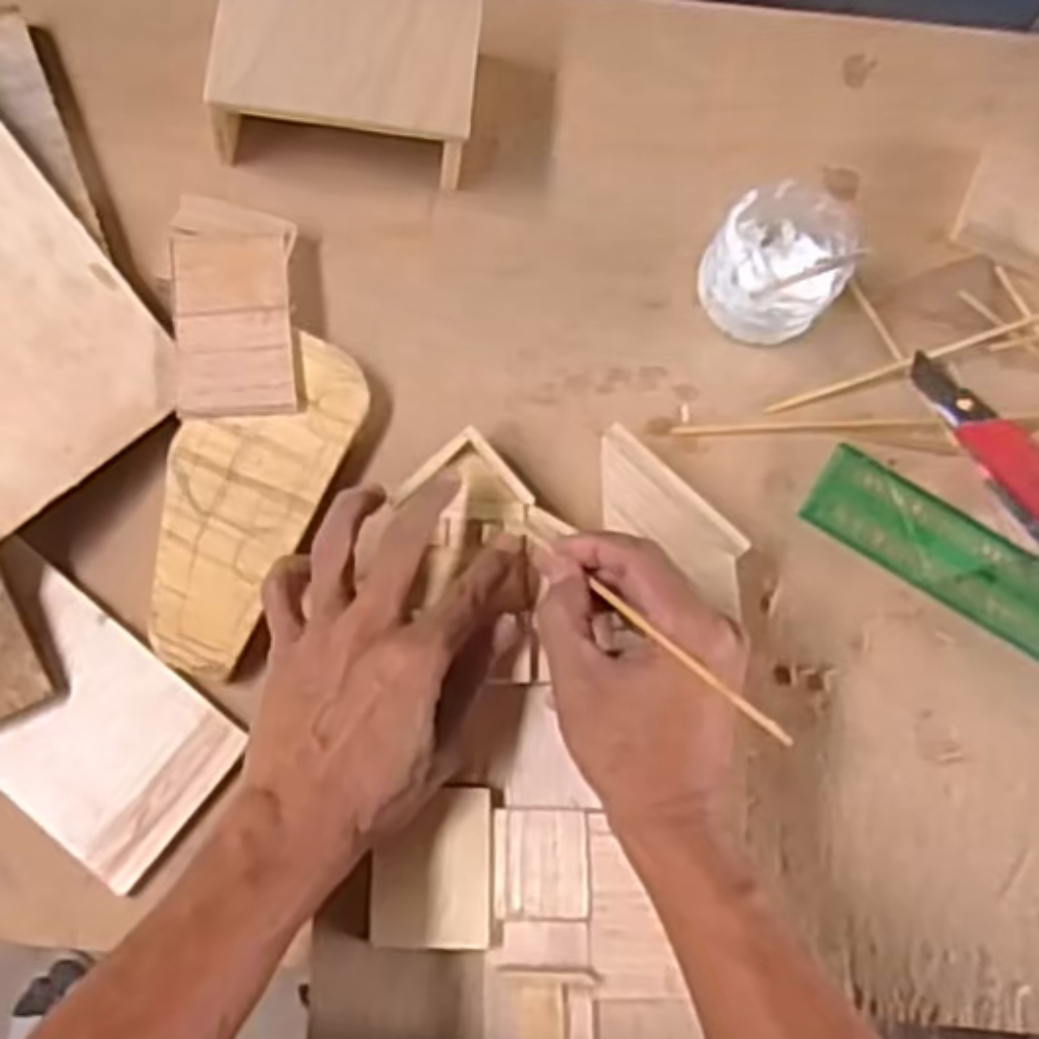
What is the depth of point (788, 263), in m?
0.57
